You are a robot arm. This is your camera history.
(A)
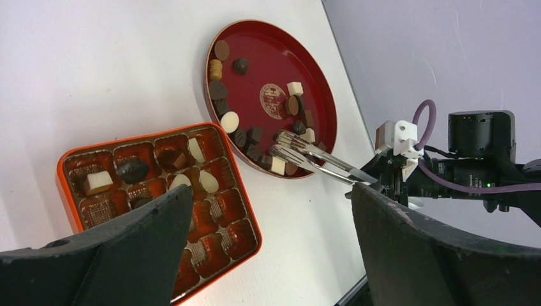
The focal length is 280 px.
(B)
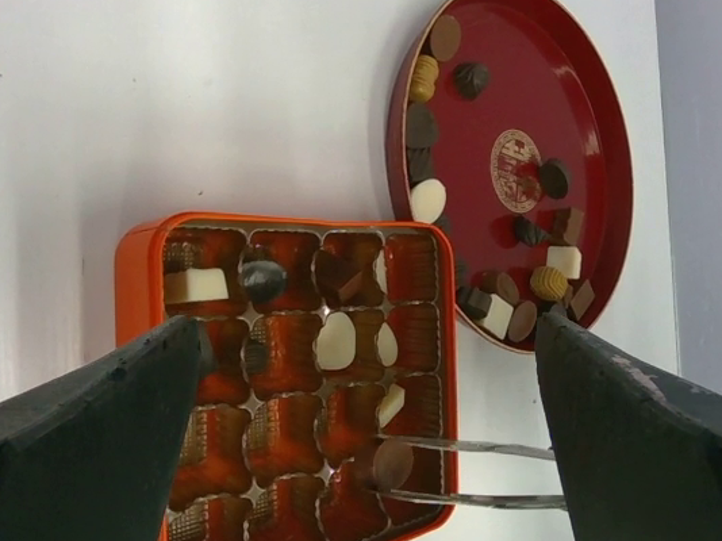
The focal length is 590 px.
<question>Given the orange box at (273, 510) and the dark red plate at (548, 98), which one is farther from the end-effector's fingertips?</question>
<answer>the dark red plate</answer>
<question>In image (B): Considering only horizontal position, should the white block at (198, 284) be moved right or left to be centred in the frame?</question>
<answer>right</answer>
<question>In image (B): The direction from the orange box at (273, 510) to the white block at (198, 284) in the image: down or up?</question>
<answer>up</answer>
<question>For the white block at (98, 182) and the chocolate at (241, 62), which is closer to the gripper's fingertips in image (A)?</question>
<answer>the white block</answer>
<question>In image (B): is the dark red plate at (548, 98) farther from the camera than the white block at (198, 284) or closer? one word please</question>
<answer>farther</answer>
